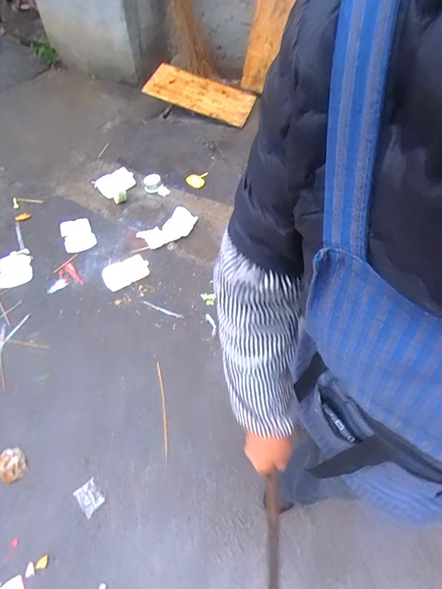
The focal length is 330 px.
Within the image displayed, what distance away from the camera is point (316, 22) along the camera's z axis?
0.174 m

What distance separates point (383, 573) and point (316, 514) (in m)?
0.229

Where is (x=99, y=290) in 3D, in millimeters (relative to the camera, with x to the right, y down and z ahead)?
(-609, -19, 1676)

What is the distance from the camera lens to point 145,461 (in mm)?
1184

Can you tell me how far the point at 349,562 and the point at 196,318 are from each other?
100.7cm

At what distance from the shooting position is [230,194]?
2155 mm

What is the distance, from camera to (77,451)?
3.958ft

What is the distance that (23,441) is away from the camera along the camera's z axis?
4.061 feet

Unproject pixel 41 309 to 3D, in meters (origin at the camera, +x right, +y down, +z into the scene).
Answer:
(-0.865, 0.073, 1.603)

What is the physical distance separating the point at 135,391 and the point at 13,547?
1.932ft

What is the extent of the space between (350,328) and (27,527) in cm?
132.7

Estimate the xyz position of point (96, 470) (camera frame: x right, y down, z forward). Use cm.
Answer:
(-43.5, 61.8, 116.7)

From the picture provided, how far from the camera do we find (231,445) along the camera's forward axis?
3.895ft

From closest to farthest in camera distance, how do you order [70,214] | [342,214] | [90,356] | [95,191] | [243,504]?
[342,214]
[243,504]
[90,356]
[70,214]
[95,191]

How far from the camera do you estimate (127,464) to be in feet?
3.865

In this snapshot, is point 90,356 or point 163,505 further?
point 90,356

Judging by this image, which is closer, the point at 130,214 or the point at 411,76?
the point at 411,76

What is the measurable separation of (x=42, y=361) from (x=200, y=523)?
88.3 centimetres

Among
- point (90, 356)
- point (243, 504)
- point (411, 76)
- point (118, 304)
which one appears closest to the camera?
point (411, 76)

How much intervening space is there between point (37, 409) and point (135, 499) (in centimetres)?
52.2

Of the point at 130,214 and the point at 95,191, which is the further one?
the point at 95,191

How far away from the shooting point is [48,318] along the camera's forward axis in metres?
1.552

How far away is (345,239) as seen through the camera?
204 millimetres
